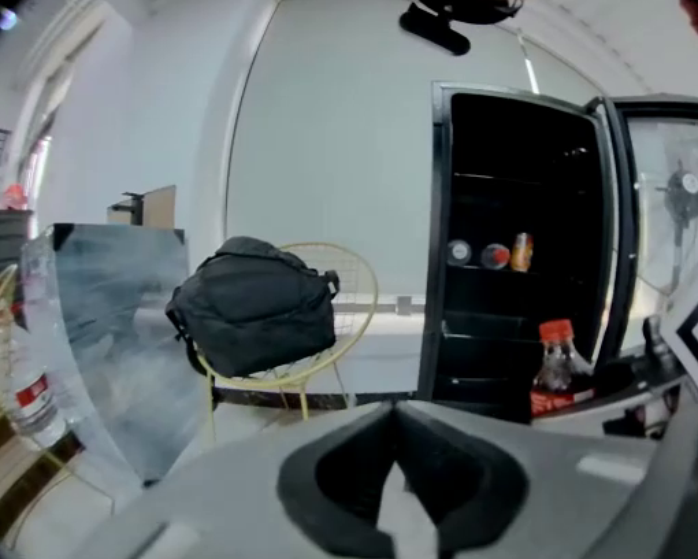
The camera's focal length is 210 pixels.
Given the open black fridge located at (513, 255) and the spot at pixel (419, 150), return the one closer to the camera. open black fridge located at (513, 255)
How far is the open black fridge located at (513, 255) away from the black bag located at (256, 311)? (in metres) 0.710
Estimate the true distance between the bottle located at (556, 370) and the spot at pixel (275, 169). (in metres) 1.163
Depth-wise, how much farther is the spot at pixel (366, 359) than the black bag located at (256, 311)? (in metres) 0.388
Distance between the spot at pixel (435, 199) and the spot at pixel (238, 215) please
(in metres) 0.970
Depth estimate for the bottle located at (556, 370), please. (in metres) 0.108
